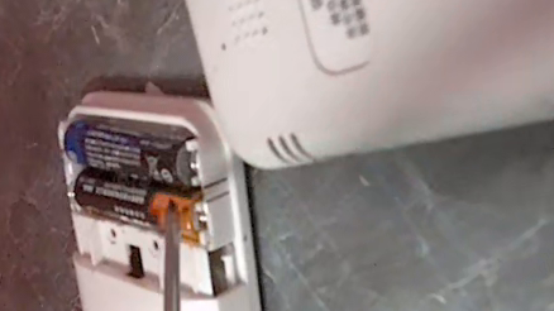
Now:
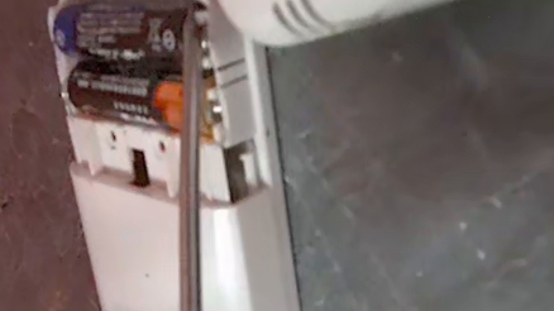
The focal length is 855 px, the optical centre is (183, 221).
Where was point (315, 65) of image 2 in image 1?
[295, 182]
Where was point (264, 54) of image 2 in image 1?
[247, 174]
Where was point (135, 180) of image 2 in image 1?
[131, 271]
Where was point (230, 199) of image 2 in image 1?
[212, 292]
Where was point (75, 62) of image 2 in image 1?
[81, 170]
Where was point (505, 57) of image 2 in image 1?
[447, 187]
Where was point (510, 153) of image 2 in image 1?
[451, 261]
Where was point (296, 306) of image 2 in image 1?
out of view
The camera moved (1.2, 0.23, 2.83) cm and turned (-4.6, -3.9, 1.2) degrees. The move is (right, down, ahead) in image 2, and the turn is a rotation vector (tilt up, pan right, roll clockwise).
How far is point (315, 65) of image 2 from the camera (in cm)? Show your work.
Match in image 1: (295, 182)
Lens distortion: small, but non-square pixels can throw off triangulation
Depth: about 13.8 cm
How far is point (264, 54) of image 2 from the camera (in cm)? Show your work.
Match in image 1: (247, 174)
Lens distortion: small, but non-square pixels can throw off triangulation
Depth: about 14.7 cm
